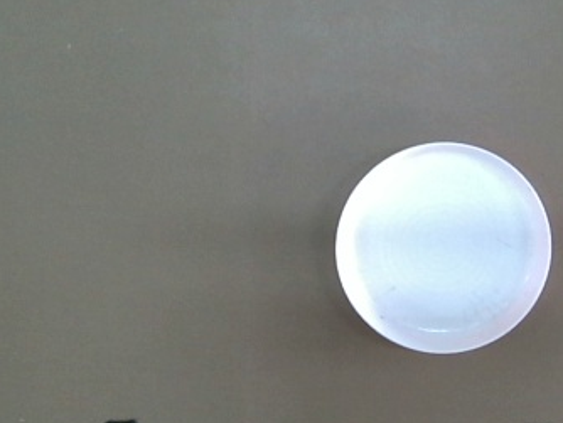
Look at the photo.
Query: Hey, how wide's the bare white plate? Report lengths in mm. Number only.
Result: 185
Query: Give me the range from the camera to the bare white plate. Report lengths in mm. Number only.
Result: 574
